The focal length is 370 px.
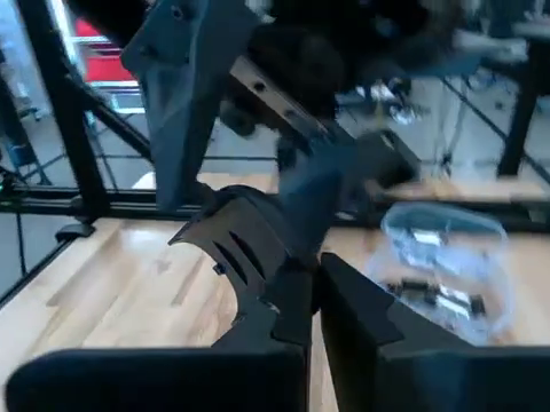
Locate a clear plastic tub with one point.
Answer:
(445,258)

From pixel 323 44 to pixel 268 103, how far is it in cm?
3.7

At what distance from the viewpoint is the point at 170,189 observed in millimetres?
130

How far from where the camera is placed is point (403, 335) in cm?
6.0

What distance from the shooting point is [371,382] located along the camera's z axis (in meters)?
0.063

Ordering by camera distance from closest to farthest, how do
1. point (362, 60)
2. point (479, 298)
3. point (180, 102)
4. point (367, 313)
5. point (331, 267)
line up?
point (367, 313) → point (331, 267) → point (180, 102) → point (362, 60) → point (479, 298)

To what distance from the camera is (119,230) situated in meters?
0.617

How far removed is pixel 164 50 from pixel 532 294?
0.478 metres

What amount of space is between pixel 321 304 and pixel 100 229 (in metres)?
0.608

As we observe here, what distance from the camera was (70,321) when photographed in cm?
44.6

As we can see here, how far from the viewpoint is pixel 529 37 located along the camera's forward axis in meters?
0.966

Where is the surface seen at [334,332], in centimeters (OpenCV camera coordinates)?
(1.4, 2.9, 8.5)

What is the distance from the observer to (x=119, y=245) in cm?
57.7

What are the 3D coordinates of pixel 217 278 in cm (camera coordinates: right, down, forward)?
(-7.6, 9.6, 49.6)

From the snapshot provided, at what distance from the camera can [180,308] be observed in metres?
0.453

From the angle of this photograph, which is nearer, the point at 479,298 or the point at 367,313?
the point at 367,313

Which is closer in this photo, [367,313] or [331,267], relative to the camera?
[367,313]
